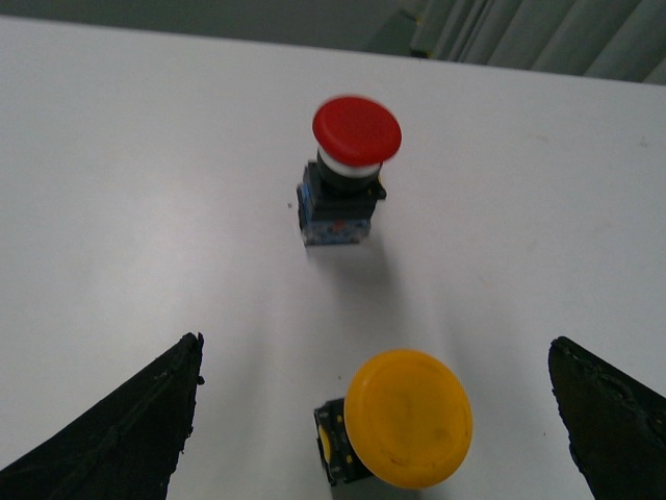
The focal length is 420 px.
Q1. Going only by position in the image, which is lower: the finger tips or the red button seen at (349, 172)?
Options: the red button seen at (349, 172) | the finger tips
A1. the finger tips

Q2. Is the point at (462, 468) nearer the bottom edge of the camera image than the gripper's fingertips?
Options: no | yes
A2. yes

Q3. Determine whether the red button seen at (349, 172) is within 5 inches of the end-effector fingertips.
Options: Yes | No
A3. Yes

